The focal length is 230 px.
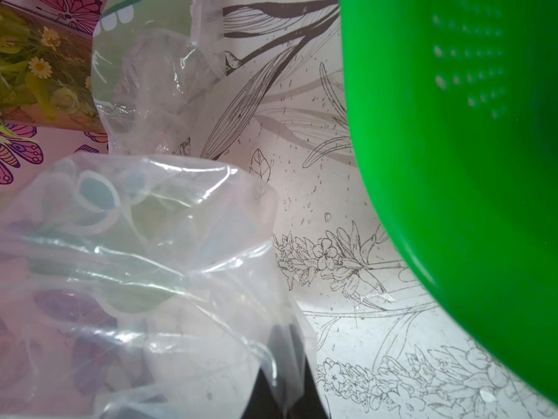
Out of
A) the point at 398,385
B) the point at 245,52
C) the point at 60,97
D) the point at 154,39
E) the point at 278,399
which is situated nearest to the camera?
the point at 278,399

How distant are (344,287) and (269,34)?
21.0 centimetres

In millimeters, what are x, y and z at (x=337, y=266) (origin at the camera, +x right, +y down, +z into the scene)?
(43, 39, 173)

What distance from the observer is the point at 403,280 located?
14.3 centimetres

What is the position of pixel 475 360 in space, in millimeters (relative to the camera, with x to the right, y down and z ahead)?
(102, 73, 121)

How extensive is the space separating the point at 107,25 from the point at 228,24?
0.111 metres

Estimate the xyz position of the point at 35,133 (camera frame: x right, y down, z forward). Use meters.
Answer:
(-0.576, -0.167, 0.562)

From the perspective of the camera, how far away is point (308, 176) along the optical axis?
0.611 feet

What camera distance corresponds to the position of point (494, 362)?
4.57 inches

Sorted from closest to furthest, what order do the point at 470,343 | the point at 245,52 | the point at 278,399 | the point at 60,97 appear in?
1. the point at 278,399
2. the point at 470,343
3. the point at 245,52
4. the point at 60,97

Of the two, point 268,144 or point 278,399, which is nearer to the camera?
point 278,399

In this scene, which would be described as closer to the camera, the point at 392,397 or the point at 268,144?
the point at 392,397

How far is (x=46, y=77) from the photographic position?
35.4cm

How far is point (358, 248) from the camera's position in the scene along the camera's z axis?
16.1 cm

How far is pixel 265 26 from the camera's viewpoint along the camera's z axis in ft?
0.694

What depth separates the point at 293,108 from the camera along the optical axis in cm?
19.4

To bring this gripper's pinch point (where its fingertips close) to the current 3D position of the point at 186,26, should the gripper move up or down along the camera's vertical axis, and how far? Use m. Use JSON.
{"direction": "up", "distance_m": 0.190}

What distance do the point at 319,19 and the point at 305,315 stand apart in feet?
0.704

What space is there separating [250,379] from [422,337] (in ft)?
0.393

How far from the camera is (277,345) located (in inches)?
3.20

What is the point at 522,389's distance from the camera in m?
0.110

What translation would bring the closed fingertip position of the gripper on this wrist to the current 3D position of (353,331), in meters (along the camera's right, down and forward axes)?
(0.050, 0.031, 0.070)

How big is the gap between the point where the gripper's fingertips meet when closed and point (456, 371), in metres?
0.104

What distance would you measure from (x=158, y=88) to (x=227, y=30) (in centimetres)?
9.3

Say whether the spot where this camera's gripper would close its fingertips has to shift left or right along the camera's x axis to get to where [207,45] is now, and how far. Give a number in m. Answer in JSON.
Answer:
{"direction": "left", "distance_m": 0.068}

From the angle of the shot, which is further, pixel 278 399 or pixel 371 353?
pixel 371 353

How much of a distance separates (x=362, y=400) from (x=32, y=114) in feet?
1.845
